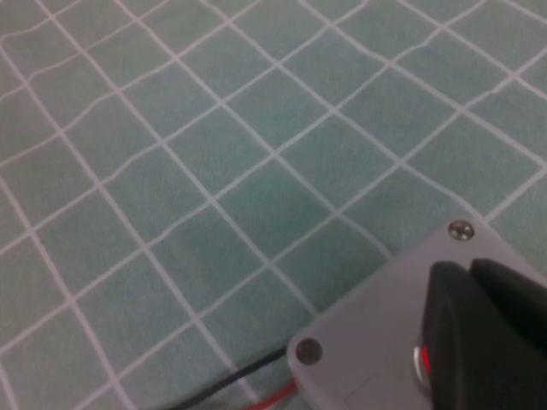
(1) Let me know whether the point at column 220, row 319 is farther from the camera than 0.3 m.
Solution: No.
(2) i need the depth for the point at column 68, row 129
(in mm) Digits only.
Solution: 296
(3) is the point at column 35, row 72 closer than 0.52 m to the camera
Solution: Yes.
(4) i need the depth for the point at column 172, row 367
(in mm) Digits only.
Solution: 216
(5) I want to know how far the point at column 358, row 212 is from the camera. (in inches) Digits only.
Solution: 9.5
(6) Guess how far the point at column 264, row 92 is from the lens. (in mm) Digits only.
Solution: 288
